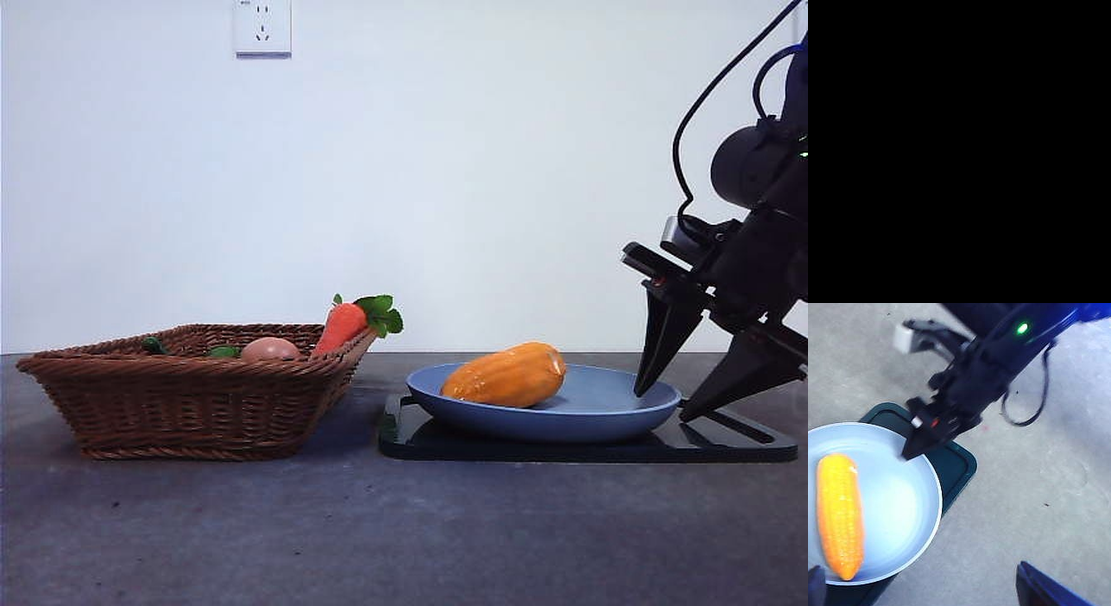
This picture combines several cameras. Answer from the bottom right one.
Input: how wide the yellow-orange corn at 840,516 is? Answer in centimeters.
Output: roughly 4.8 centimeters
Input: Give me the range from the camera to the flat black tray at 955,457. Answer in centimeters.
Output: Looks like 51.6 centimeters.
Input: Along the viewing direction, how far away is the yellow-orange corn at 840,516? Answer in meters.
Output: It's 0.414 meters away.
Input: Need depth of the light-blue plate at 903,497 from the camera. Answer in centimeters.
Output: Looks like 47.2 centimeters.
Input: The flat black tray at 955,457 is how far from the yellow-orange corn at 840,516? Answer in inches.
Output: Looks like 7.0 inches.
